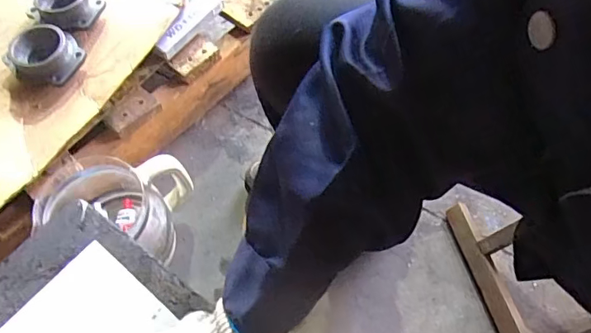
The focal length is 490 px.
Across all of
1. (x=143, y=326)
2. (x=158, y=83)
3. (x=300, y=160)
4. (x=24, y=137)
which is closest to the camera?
(x=300, y=160)

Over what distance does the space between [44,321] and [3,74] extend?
52.4 centimetres

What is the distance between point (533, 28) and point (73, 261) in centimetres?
44.0

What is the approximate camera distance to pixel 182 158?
0.861 meters

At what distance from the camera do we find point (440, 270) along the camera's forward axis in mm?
761

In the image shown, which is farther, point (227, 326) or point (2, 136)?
point (2, 136)

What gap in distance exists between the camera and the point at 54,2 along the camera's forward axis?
0.843m

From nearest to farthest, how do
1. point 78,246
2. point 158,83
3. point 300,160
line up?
point 300,160
point 78,246
point 158,83

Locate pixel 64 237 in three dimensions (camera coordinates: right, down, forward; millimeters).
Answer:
(-233, 71, 500)

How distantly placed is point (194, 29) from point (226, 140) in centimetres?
20.3

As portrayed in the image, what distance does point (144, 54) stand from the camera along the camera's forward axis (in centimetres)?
80.0

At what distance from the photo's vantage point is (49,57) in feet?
2.601

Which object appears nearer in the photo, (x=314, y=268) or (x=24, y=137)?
(x=314, y=268)

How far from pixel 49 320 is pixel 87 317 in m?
0.034

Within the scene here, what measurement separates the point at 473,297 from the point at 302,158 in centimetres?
53.5

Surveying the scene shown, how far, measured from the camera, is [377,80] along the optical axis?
0.278 m

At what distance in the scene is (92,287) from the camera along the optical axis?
18.41 inches

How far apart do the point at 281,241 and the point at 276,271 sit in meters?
0.018

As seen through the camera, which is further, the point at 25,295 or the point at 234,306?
the point at 25,295

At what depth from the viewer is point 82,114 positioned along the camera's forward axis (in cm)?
75.0

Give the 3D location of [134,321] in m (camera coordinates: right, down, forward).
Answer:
(-0.146, 0.139, 0.449)

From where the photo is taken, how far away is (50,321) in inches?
17.72

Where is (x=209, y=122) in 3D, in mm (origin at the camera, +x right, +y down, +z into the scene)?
(-158, -81, 901)
